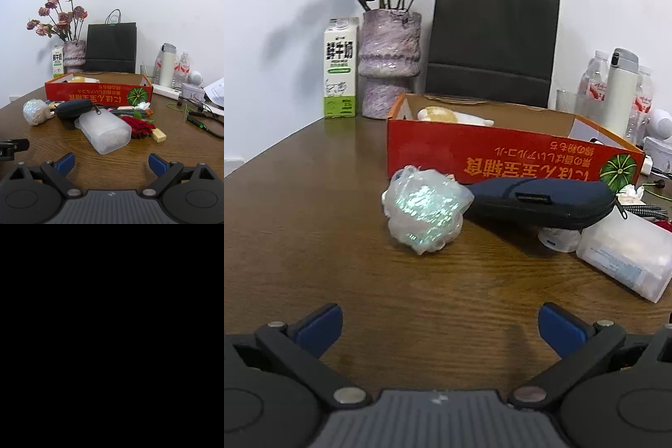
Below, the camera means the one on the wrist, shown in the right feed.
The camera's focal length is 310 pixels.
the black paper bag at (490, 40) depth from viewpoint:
522 mm
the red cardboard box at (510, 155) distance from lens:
330 mm
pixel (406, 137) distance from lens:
311 mm
